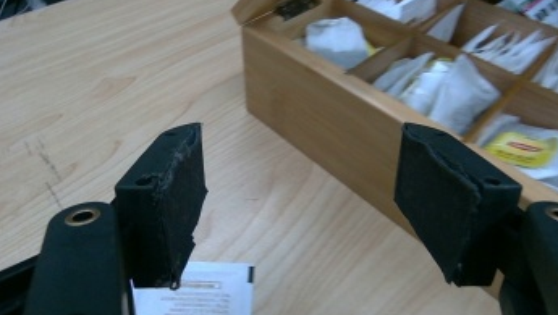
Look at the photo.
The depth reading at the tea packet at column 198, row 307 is 18.5 centimetres.
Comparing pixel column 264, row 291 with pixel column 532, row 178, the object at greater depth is pixel column 264, row 291.
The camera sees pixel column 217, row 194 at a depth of 23.0 centimetres.
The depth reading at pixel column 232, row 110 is 28.2 centimetres.
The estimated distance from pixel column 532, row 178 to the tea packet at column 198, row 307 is 17.0 centimetres.
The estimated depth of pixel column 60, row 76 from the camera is 30.8 centimetres.
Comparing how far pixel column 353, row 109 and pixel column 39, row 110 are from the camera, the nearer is pixel column 353, row 109.
